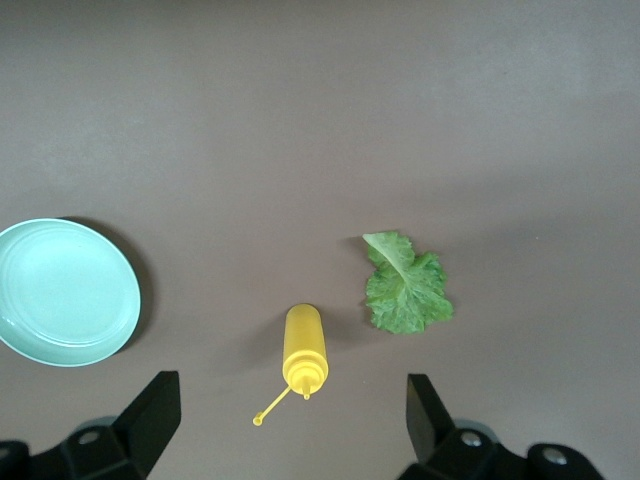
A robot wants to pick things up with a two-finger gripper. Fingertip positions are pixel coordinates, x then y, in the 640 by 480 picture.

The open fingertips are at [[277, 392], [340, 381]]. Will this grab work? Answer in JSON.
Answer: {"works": false, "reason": "slips"}

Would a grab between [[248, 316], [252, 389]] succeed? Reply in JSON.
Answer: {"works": false, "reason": "misses"}

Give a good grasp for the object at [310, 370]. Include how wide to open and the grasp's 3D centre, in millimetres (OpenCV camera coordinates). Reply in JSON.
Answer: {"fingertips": [[266, 370], [344, 361]], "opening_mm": 82, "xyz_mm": [-18, 131, 407]}

